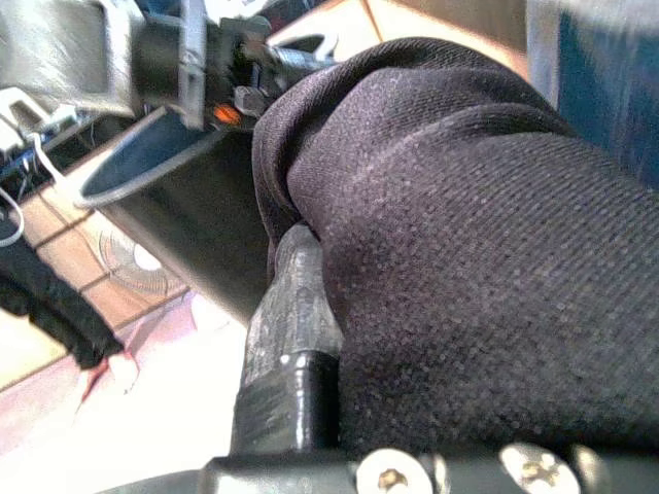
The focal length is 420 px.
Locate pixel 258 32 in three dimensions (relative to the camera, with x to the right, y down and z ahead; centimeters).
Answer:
(-3.7, -11.1, 21.9)

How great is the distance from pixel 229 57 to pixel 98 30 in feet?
0.20

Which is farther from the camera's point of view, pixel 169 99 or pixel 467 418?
pixel 169 99

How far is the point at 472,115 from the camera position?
61 millimetres

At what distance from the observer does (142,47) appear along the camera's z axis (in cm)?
20.9

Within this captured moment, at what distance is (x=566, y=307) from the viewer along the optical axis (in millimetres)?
65

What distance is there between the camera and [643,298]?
6.3 cm

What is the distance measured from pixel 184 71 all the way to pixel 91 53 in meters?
0.04

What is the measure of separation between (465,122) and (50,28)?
0.685ft

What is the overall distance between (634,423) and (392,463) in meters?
0.03

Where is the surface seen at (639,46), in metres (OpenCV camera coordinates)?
(0.140, -0.088, 0.188)

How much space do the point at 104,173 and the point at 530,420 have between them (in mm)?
502

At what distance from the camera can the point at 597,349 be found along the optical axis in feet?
0.20

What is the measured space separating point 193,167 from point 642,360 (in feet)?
0.93

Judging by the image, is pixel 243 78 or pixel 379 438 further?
pixel 243 78

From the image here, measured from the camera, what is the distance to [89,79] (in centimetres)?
20.1

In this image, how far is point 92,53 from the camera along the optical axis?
19.9 cm

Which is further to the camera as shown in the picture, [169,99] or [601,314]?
[169,99]

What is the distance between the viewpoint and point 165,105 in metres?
0.23

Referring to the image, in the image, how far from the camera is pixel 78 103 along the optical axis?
0.670 ft

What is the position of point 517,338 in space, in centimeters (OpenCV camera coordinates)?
(2.9, 1.5, 6.5)
